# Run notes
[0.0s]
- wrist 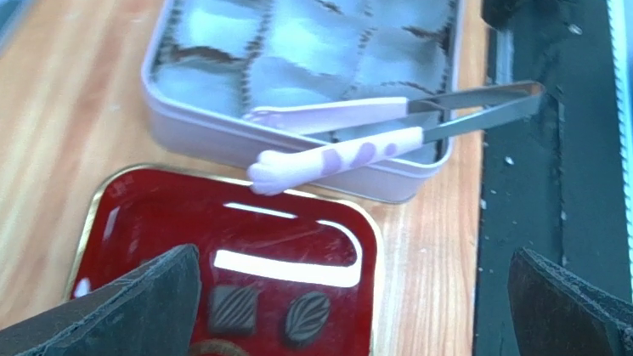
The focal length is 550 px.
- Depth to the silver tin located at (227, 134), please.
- 31.9cm
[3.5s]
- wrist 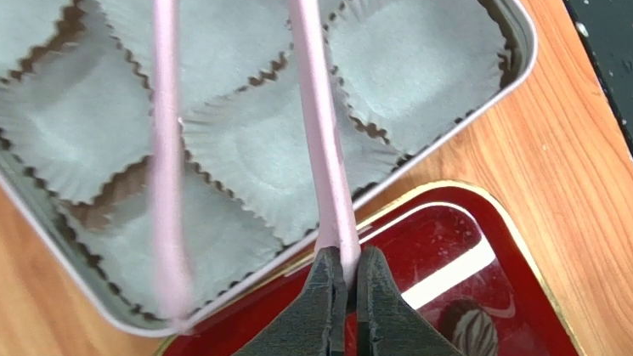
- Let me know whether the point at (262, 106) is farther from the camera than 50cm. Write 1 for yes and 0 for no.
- 0
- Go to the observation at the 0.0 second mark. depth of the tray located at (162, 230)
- 33.0cm
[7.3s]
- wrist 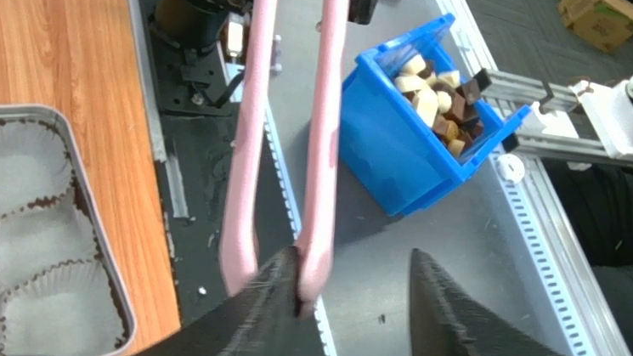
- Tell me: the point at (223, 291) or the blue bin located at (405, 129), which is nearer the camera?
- the point at (223, 291)
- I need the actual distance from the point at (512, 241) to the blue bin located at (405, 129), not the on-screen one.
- 26.5cm
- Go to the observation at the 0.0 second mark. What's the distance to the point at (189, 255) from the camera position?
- 14.2cm
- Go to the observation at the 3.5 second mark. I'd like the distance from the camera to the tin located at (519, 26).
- 20.7cm
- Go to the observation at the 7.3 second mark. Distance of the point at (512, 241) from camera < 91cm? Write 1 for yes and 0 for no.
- 1
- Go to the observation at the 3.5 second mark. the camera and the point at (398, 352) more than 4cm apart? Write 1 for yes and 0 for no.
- 1
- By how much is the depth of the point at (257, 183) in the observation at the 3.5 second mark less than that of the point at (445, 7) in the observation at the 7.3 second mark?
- 66.1cm
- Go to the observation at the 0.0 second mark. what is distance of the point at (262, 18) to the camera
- 37.2cm
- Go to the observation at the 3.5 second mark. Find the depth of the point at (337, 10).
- 22.8cm
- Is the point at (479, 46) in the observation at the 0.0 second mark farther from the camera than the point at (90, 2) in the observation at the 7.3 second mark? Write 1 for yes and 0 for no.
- 0
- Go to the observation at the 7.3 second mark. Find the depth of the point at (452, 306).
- 9.8cm
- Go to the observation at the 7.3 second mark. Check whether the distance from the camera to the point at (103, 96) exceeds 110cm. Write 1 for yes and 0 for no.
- 0
